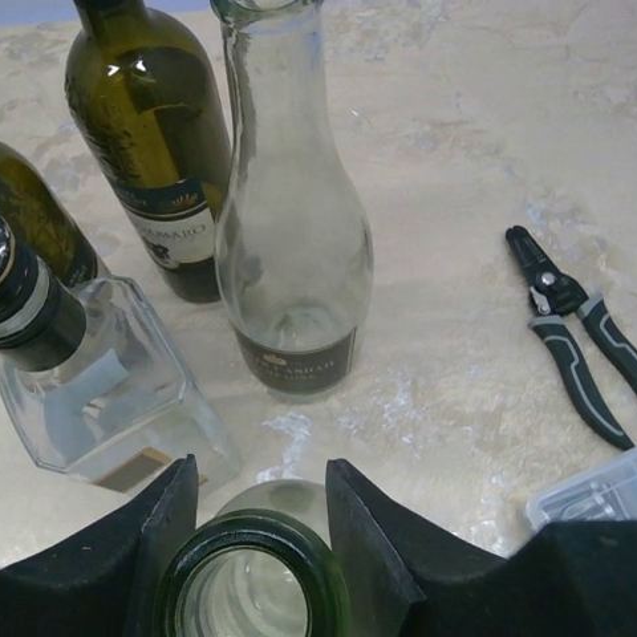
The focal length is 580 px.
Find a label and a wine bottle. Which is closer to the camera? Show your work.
Label: at (296, 372), depth ≈ 33.4 cm
Wine bottle: at (293, 228), depth ≈ 24.4 cm
Comparison: 24.4 < 33.4
Closer: wine bottle
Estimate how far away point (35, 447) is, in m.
0.205
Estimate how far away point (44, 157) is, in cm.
51.0
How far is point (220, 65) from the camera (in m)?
0.538
